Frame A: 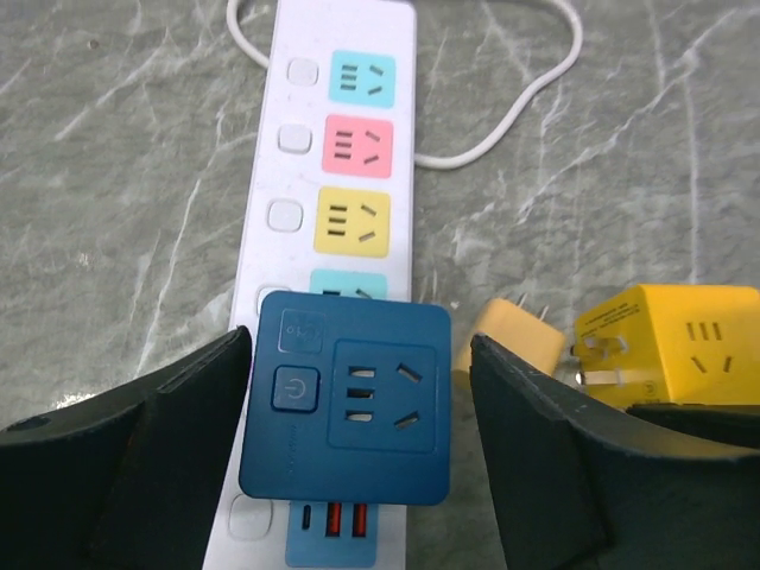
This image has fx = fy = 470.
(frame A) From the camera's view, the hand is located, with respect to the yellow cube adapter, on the left.
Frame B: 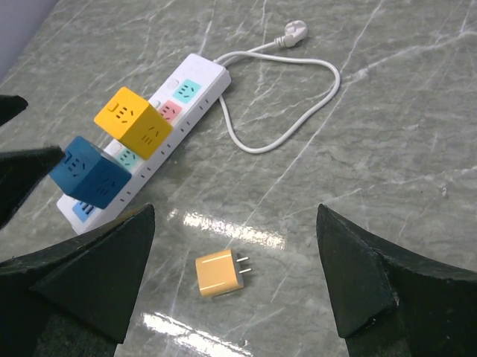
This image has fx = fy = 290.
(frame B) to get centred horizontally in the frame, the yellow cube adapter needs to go right.
